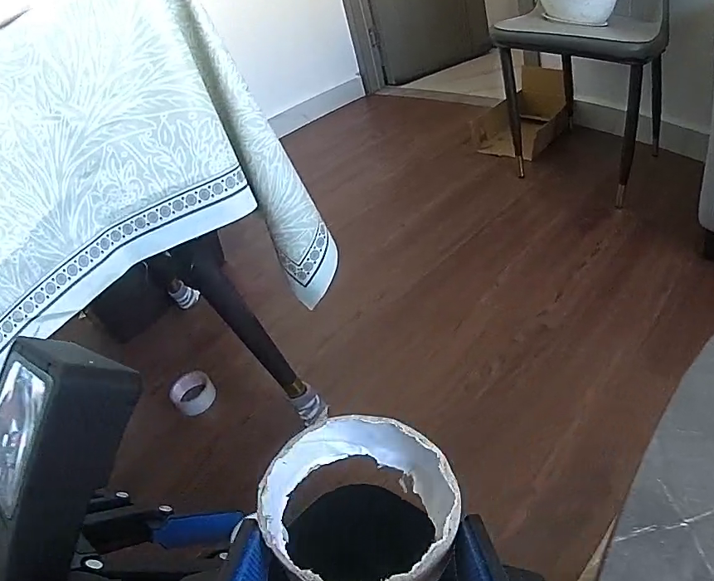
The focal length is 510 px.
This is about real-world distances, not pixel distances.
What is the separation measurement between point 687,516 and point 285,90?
6.856ft

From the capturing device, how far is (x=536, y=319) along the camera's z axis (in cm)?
91.6

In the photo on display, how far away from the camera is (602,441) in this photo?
688 millimetres

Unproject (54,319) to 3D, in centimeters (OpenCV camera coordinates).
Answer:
(-28.6, 1.5, 42.3)

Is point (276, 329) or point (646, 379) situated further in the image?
point (276, 329)

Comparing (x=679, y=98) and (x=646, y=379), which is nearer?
(x=646, y=379)

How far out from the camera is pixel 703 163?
1296mm

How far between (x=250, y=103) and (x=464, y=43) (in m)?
2.35

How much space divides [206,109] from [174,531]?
0.37 metres

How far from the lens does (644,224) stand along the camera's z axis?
1092mm

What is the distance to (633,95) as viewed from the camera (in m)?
1.00

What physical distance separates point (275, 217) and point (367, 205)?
0.86 meters

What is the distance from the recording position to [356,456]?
0.13 metres

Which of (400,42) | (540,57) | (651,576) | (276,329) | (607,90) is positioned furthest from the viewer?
(400,42)

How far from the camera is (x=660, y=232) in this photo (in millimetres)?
1059

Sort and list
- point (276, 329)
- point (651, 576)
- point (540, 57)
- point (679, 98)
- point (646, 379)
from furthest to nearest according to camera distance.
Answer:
point (540, 57)
point (679, 98)
point (276, 329)
point (646, 379)
point (651, 576)

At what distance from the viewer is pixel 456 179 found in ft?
4.61

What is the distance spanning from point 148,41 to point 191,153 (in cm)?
12.0

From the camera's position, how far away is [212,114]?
451mm

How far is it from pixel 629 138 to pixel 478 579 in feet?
4.04

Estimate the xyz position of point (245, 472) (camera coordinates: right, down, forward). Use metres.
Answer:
(-0.186, 0.293, 0.782)

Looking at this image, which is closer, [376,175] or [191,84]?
[191,84]

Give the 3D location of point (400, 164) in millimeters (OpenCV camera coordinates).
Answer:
(131, -394, 1549)
